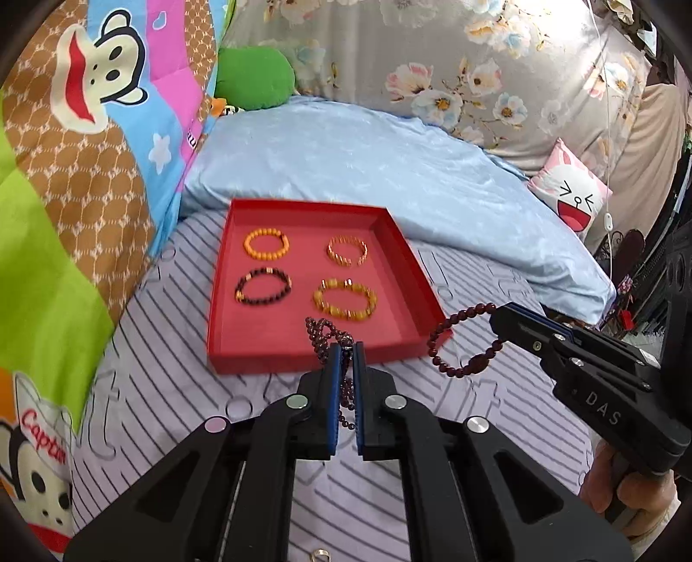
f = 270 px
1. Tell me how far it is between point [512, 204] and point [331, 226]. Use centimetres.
63.5 cm
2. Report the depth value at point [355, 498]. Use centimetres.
17.6 cm
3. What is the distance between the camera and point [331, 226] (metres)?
0.418 m
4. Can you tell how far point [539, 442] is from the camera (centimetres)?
22.9 cm
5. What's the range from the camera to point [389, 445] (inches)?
2.4 in
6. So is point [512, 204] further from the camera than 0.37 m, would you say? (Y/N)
Y
